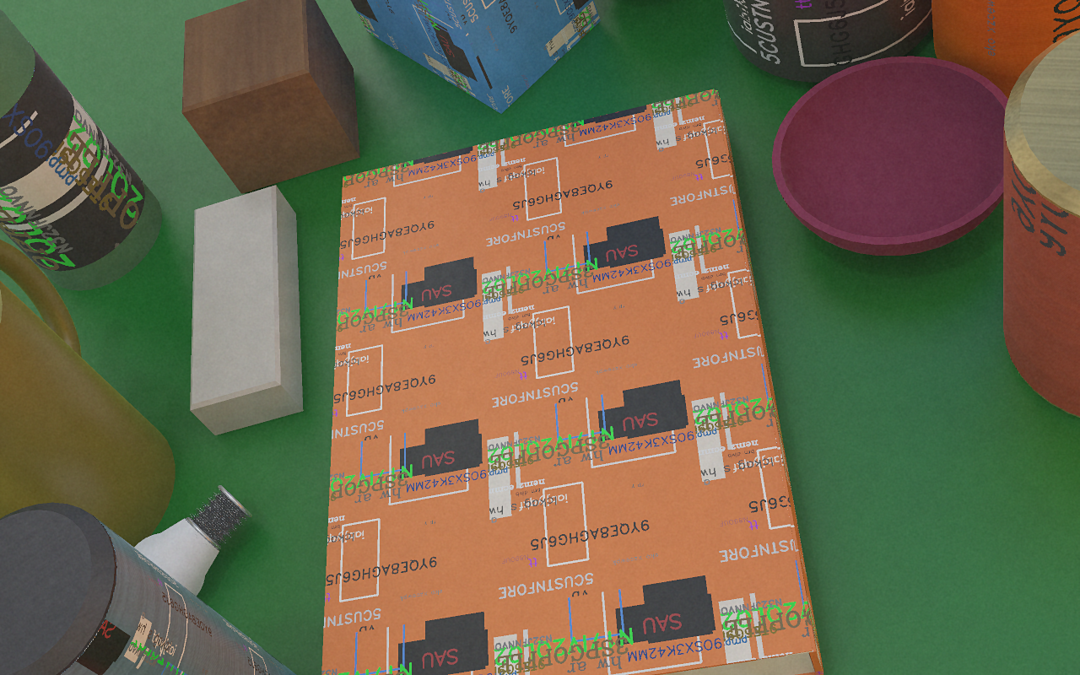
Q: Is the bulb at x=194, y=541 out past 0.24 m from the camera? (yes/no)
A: yes
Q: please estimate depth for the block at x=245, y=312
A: about 0.517 m
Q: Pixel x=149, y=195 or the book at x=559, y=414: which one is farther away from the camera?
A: pixel x=149, y=195
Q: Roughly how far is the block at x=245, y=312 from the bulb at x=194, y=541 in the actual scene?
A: about 0.095 m
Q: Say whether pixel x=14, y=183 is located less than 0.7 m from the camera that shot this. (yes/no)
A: yes
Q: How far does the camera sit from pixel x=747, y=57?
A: about 0.536 m
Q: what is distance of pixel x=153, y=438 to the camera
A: about 0.506 m
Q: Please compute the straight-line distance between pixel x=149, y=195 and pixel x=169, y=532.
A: about 0.181 m
